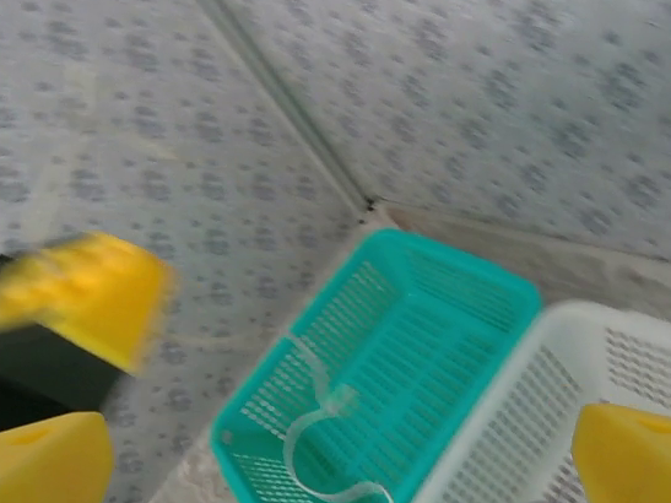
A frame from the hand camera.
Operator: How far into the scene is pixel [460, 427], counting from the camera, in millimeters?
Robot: 418 mm
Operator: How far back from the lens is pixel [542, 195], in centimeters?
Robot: 57.2 cm
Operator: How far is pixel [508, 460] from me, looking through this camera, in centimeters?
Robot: 43.1 cm
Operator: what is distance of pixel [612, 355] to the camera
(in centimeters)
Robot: 43.4 cm
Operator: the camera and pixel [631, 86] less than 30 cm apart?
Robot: no
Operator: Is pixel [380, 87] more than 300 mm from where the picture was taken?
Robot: yes
